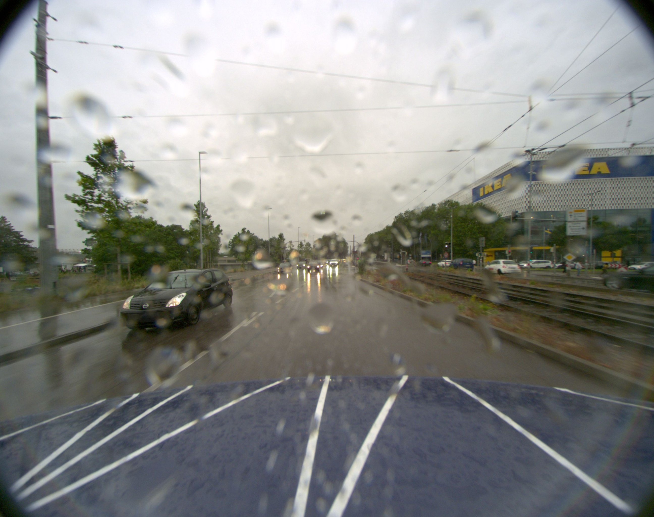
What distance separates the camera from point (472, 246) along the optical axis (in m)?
60.1

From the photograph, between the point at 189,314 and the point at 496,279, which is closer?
the point at 189,314

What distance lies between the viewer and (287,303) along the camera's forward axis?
9.19 metres

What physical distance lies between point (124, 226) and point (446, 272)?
28884 millimetres

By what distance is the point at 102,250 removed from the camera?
142 feet

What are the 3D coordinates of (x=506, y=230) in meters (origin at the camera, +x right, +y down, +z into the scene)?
(48.23, -8.15, 62.17)

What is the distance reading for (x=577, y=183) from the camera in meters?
64.5

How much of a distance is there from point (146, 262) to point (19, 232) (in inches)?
1732

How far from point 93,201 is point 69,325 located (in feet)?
30.0

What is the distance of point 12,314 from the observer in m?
7.54

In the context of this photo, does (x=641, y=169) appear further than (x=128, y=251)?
Yes

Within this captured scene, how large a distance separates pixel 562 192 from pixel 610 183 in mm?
12395

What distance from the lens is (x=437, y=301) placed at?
8722 millimetres

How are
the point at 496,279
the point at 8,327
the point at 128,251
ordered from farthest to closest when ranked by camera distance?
the point at 128,251, the point at 496,279, the point at 8,327

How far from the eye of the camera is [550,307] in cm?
844

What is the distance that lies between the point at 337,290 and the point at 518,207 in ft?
267

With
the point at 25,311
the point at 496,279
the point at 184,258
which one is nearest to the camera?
the point at 25,311

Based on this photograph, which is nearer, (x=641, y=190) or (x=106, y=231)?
(x=106, y=231)

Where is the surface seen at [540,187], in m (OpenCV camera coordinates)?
(60.34, -20.99, 65.34)

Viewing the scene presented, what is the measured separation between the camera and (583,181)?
211 feet

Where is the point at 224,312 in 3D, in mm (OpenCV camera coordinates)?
(-3420, 1685, 7582)

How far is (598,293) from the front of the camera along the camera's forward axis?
35.8 ft

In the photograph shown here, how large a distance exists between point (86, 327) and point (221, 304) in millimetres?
3451
